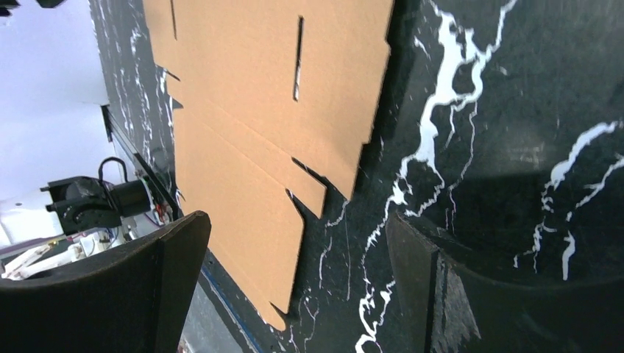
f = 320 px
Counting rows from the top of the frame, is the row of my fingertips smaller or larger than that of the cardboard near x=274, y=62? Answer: Larger.
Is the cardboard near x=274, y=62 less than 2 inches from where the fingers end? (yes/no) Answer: No.
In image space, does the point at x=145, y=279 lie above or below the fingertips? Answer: Below.
